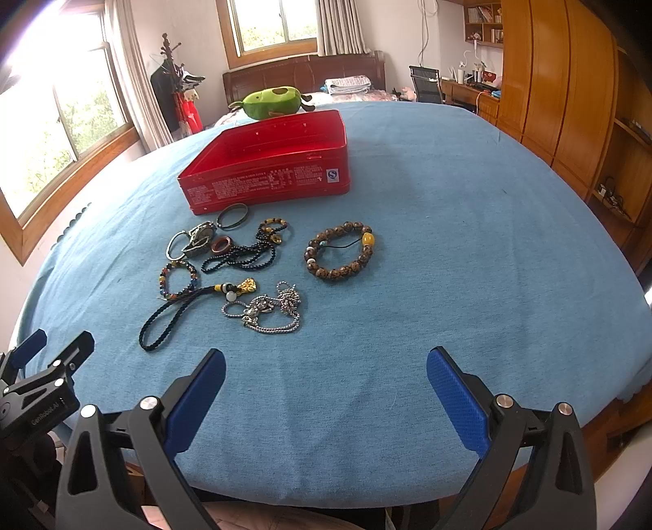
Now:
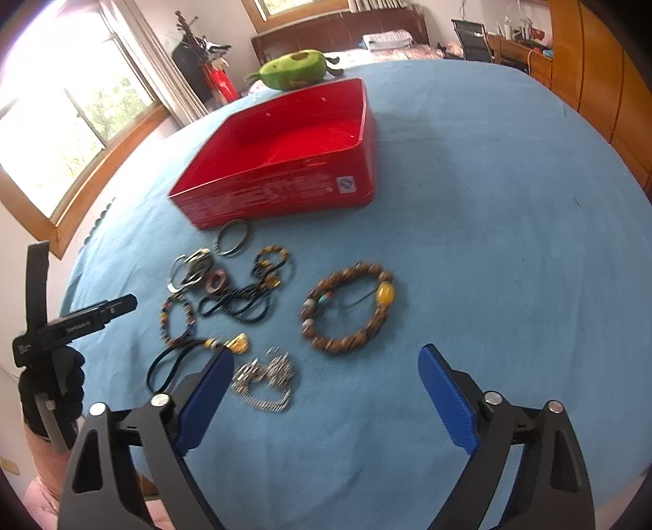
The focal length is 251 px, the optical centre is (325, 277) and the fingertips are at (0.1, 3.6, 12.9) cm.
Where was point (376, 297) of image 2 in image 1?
[362, 241]
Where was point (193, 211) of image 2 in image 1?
[197, 195]
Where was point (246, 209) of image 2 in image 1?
[248, 194]
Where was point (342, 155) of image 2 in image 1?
[332, 152]
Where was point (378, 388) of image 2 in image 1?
[374, 301]
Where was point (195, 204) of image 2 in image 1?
[202, 187]
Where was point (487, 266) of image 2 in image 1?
[438, 225]
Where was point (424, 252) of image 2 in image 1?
[391, 218]
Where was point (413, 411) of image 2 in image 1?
[406, 314]
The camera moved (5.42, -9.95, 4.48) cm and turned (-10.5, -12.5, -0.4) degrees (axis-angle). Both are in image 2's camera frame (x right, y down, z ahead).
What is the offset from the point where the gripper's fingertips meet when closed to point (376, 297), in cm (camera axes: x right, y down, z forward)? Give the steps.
Same point in image 1: (362, 241)
Lens distortion: small
Corrected for the turn = (362, 241) rotated by (10.5, 12.5, 0.4) degrees = (425, 189)
Parallax in y = 189 − 297 = -108 px
Pixels from centre = 189 − 277 = -88 px
Depth = (focal length × move down − pixels from centre × move ahead) ÷ parallax = (251 × (-9.95) − (-88) × 4.48) ÷ (-108) = (-2497.45 − (-394.24)) ÷ (-108) = -2103.21 ÷ (-108) = 19.5 cm
Right of the camera = (x − centre x) × depth ÷ focal length = (376 − 325) × 19.5 ÷ 251 = 4.0 cm
Down from the camera = (y − centre y) × depth ÷ focal length = (297 − 277) × 19.5 ÷ 251 = 1.6 cm
Offset = (right, down, depth) − fingertips = (4.0, 1.6, 19.5) − (0.1, 3.6, 12.9) = (3.9, -2.0, 6.6) cm
Would closing now pinch that exact spot? no
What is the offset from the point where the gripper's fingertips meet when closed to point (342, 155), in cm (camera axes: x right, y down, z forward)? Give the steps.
Same point in image 1: (332, 152)
Lens distortion: too large to triangulate
Estimated depth ≈ 19.7 cm
Right of the camera ≈ 1.4 cm
Down from the camera ≈ -10.5 cm
Offset = (right, down, depth) − fingertips = (1.4, -10.5, 19.7) − (0.1, 3.6, 12.9) = (1.3, -14.1, 6.8) cm
Would closing now pinch that exact spot? no
